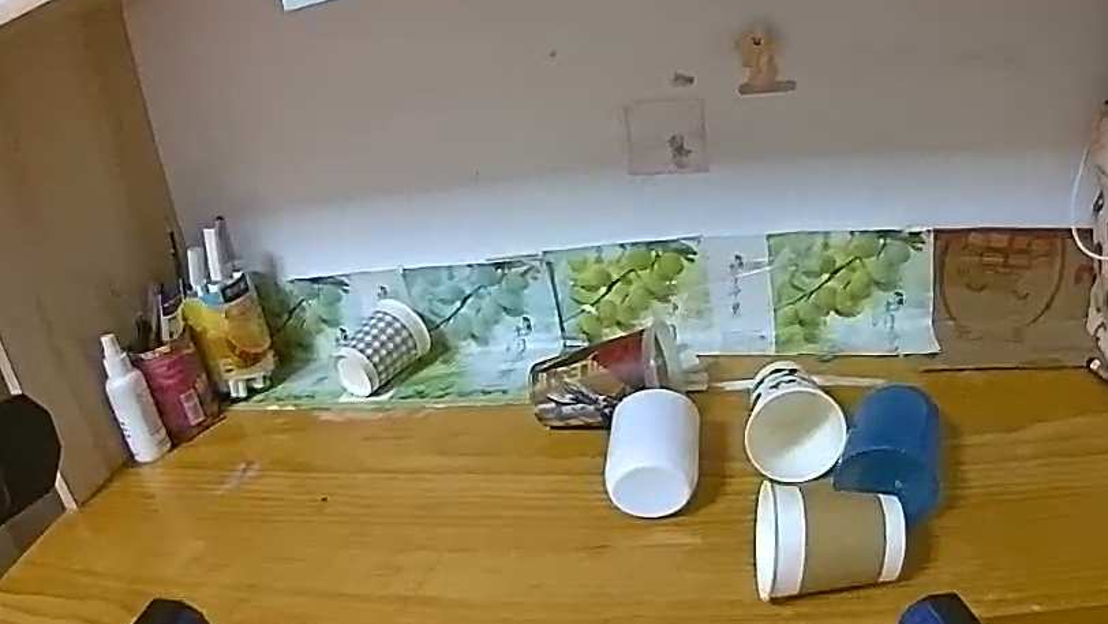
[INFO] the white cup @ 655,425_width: 6.3 centimeters.
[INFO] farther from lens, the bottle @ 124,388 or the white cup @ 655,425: The bottle.
